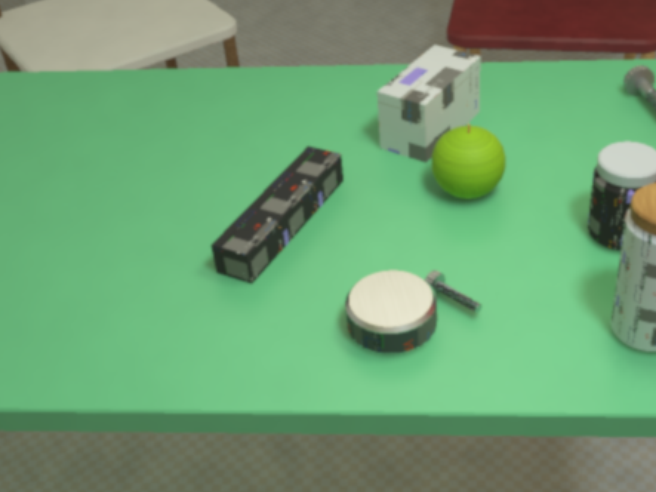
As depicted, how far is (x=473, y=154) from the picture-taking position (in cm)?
98.6

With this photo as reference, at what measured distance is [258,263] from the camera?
3.130 ft

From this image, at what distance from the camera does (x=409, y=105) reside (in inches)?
41.83

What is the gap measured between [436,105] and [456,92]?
4.8 centimetres

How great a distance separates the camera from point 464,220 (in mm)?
1007

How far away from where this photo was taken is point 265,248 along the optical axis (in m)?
0.960

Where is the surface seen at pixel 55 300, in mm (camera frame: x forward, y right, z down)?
(963, -273, 54)

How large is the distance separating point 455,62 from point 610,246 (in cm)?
31.2

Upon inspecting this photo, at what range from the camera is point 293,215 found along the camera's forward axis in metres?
0.996

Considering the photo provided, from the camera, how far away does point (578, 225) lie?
38.65 inches

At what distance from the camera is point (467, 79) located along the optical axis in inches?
43.93

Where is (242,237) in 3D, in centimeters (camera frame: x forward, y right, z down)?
(95.2, -8.6, -0.8)

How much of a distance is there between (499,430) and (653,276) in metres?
0.185

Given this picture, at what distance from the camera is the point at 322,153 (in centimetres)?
106.1

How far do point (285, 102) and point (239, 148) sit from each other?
116mm

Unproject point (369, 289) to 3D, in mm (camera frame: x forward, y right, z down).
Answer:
(880, 39, 41)
